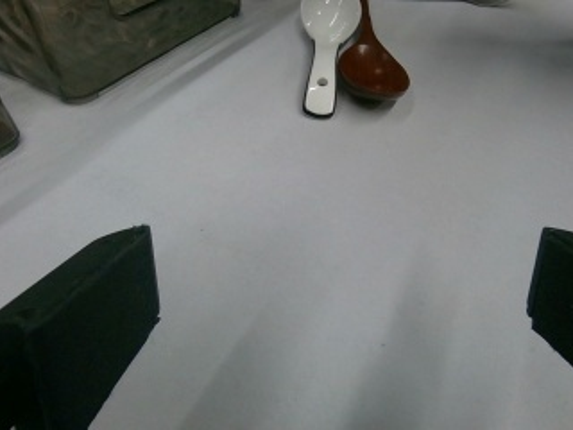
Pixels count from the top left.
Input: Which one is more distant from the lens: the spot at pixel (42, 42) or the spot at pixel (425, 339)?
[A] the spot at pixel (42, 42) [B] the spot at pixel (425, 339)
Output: A
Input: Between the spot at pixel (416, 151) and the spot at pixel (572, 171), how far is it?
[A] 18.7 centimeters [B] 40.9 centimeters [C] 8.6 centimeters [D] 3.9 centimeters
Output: C
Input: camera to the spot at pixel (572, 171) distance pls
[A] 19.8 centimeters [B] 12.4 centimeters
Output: A
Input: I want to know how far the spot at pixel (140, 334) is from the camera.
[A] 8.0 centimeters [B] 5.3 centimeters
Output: A
